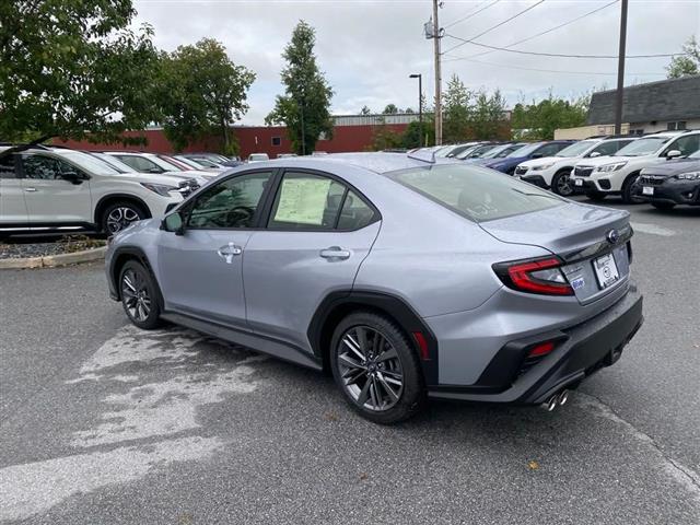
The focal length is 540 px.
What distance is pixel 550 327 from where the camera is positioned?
261 centimetres

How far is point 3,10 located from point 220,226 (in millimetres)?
5984

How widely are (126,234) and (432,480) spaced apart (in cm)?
363

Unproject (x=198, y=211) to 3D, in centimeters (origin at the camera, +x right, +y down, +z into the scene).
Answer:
(-120, -40, 426)

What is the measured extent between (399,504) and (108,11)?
8.27 m

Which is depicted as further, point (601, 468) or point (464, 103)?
point (464, 103)

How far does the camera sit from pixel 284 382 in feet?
12.6

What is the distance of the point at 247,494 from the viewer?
2.61 meters

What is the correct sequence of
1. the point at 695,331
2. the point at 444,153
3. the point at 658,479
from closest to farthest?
the point at 658,479 < the point at 695,331 < the point at 444,153

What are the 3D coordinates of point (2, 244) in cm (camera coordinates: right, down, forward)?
(-591, -31, 920)

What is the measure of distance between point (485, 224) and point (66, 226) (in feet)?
27.3

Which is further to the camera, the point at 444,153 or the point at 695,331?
the point at 444,153

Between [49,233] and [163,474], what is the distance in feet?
25.8

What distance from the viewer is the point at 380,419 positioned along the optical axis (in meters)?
3.17

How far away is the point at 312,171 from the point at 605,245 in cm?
182

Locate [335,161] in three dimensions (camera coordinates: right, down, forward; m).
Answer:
(-0.10, -0.67, 3.56)

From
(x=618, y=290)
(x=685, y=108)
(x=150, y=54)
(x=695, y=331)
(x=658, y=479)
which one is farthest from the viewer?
(x=685, y=108)

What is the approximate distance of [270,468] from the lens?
2818 millimetres

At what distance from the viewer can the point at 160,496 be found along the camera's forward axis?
8.63 feet

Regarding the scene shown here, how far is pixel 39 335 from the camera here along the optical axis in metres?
4.95

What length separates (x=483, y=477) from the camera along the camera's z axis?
8.83 feet

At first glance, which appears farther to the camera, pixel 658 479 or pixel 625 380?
pixel 625 380

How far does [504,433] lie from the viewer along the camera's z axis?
3.09m
